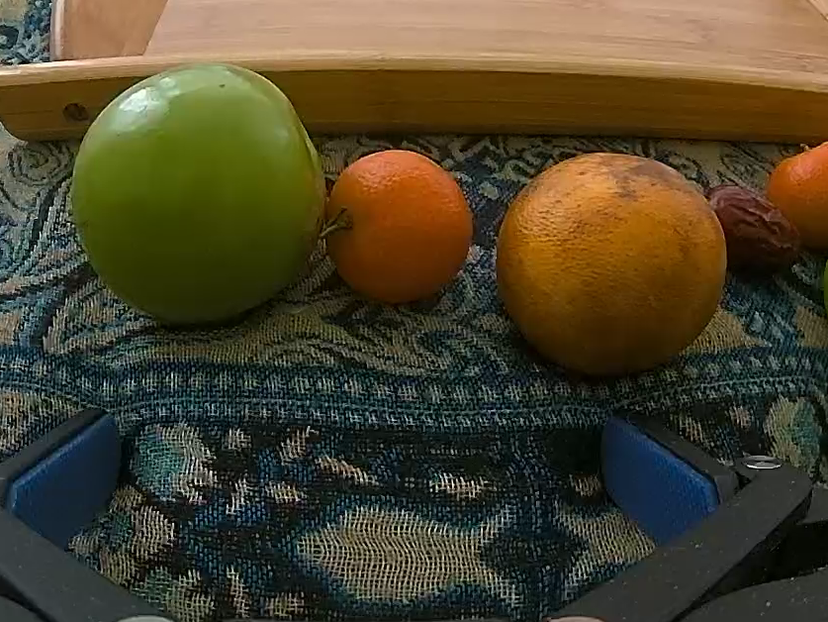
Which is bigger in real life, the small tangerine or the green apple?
The green apple.

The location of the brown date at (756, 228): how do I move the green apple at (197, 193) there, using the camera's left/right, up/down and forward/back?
Right by 5.1 inches, then down by 0.2 inches, then forward by 1.1 inches.

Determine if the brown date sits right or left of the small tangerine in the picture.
Right.

